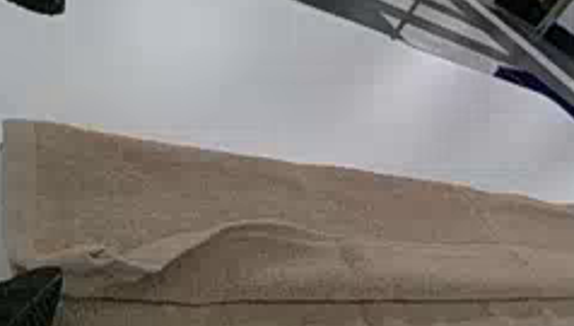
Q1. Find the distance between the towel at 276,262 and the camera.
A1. 0.302m

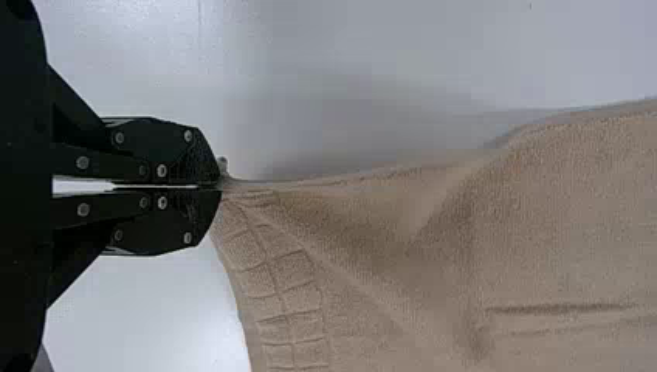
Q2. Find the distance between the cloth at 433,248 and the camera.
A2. 0.269m

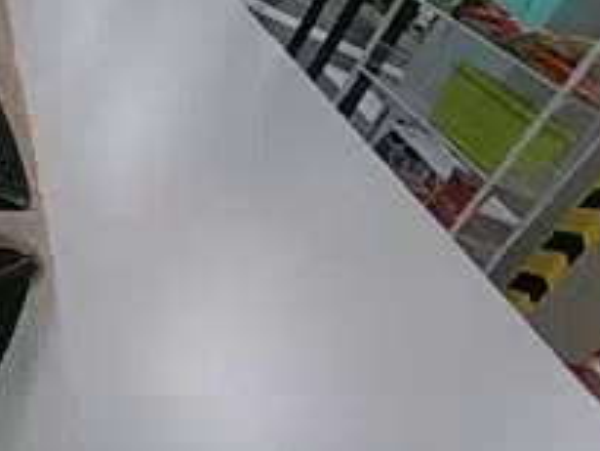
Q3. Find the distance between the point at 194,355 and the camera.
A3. 0.266m

